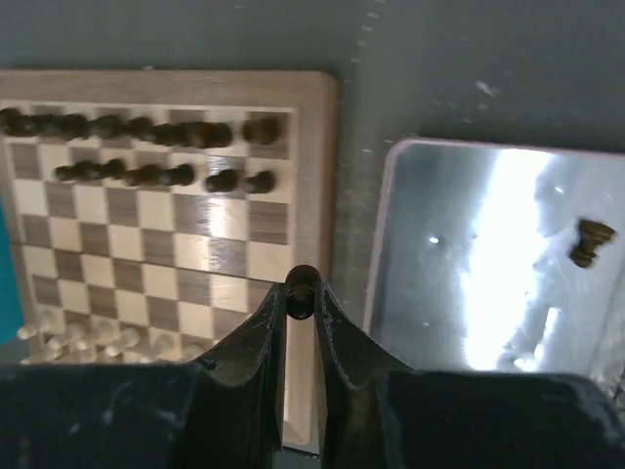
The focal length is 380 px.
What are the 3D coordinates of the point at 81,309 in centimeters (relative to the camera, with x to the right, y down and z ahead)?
(-20.7, 6.4, 34.0)

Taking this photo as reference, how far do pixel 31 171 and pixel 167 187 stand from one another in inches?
5.13

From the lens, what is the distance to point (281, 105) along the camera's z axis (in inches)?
9.68

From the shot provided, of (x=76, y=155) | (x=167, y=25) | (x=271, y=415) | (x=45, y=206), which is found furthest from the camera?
(x=45, y=206)

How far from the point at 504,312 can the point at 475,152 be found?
0.112 meters

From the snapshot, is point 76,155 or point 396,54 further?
point 76,155

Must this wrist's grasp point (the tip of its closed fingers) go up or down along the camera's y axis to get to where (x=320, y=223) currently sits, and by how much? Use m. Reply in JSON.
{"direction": "up", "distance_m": 0.030}

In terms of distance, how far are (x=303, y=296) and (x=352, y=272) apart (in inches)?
6.24

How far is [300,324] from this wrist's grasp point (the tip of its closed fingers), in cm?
14.2

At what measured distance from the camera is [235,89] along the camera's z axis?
251 millimetres

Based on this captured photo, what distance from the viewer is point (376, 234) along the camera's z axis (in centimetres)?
27.5

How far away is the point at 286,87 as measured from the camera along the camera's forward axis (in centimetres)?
24.2

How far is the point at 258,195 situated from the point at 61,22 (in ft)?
0.713

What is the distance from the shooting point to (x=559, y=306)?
254mm

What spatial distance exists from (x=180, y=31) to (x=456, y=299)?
0.911ft

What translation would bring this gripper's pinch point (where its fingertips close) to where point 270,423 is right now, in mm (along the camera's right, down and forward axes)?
(-5, 16, -74)

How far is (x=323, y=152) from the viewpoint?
0.813 feet

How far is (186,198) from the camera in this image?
282 mm

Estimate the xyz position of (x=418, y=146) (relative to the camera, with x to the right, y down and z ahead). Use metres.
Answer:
(0.070, -0.060, 0.252)

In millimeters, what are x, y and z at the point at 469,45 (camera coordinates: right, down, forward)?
(96, -117, 231)

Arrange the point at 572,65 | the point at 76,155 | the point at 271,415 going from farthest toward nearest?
the point at 76,155, the point at 572,65, the point at 271,415

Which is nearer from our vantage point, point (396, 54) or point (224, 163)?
point (396, 54)

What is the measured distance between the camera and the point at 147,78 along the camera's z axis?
0.871ft

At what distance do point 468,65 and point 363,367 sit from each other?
0.737 ft

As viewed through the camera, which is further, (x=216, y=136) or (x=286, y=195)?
(x=286, y=195)

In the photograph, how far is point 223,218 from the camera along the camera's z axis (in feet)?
0.910

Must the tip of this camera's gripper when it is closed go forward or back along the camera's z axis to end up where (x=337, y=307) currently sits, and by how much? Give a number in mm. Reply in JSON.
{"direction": "back", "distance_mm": 33}
